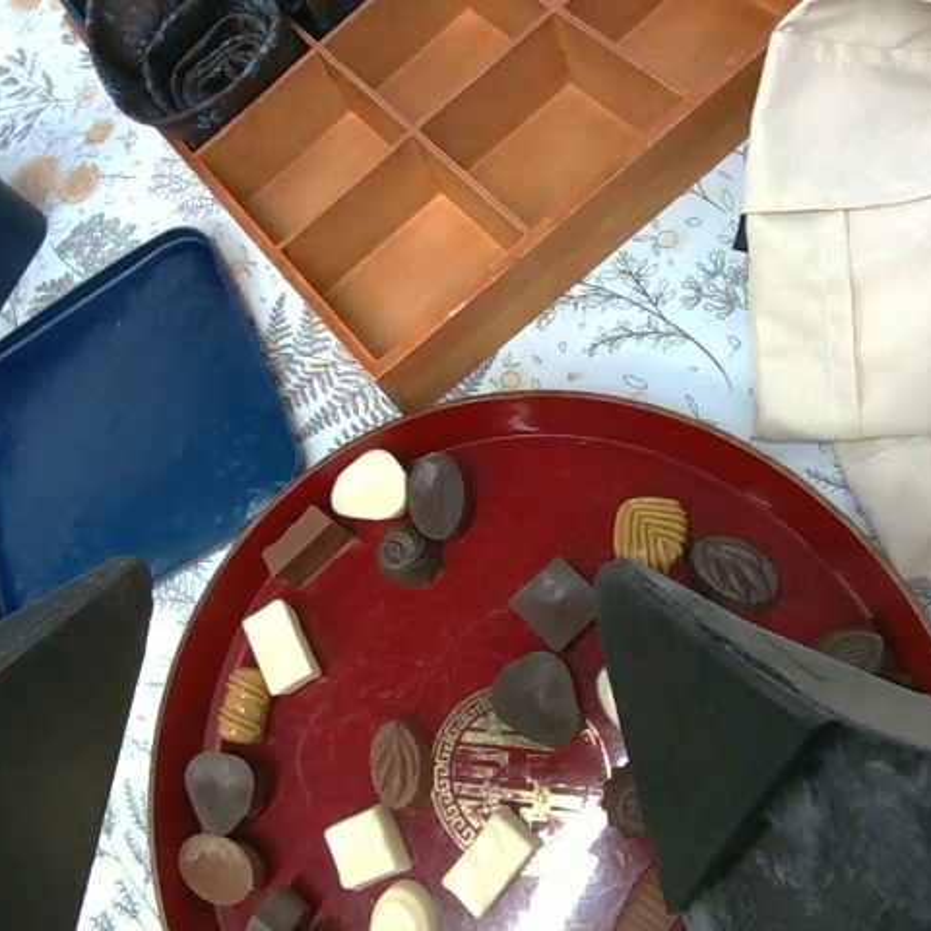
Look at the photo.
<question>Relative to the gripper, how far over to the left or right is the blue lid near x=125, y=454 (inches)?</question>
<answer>left 5.2 in</answer>
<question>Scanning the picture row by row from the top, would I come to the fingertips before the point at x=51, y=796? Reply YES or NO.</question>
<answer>YES</answer>
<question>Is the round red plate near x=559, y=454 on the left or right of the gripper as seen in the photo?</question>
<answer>right</answer>
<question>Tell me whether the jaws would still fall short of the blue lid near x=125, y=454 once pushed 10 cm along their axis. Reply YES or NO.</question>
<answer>YES</answer>
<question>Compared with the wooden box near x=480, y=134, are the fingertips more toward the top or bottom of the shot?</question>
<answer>bottom</answer>
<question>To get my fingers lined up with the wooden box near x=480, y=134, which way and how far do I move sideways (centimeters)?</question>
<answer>right 5.1 cm</answer>
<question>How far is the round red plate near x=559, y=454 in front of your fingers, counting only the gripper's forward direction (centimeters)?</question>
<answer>15.1 cm</answer>
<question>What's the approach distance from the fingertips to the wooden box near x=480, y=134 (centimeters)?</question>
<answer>30.5 cm</answer>
